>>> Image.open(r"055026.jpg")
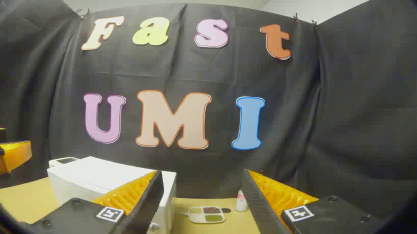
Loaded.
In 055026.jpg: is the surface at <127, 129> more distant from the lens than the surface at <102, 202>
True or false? true
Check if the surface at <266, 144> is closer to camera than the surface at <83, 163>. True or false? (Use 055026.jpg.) false
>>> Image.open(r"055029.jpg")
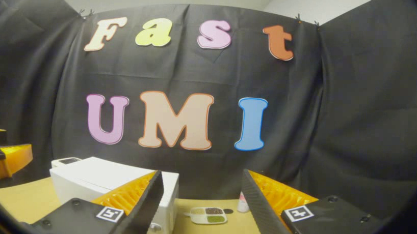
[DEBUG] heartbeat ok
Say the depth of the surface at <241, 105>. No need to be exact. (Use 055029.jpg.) 85 centimetres
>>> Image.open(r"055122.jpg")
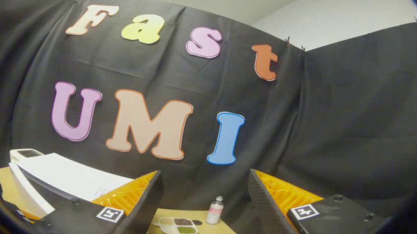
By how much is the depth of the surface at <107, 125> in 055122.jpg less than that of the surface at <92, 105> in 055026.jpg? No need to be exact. 10 centimetres
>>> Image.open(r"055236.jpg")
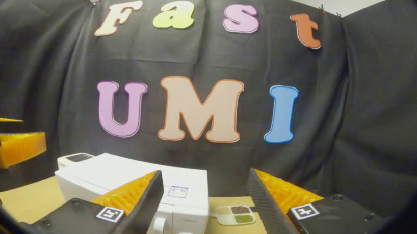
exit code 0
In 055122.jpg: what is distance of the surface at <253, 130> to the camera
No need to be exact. 92 centimetres
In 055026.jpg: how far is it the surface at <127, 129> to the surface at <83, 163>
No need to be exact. 32 centimetres
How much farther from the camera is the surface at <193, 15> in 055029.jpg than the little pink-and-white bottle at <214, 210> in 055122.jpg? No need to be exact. 19 centimetres
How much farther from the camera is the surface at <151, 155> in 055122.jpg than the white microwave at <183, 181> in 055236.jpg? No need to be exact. 27 centimetres
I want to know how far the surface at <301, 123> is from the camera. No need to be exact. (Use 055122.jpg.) 92 centimetres
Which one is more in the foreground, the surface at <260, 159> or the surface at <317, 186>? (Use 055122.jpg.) the surface at <317, 186>
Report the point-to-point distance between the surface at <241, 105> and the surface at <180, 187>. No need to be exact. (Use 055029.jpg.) 60 centimetres
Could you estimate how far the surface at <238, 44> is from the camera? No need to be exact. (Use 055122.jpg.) 92 centimetres
